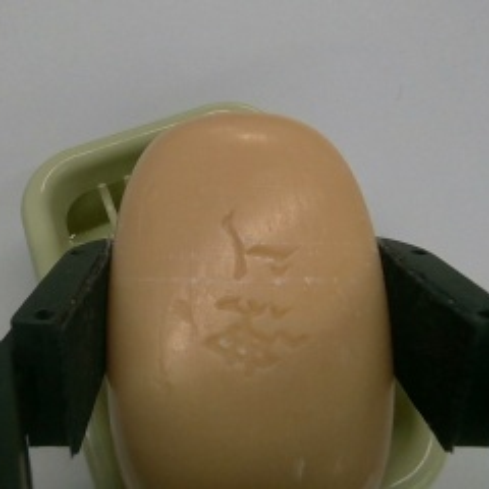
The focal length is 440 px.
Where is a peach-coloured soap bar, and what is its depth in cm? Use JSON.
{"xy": [251, 375], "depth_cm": 7.1}
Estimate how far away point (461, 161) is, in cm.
17.3
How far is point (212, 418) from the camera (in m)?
0.070
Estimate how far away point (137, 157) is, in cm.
14.3
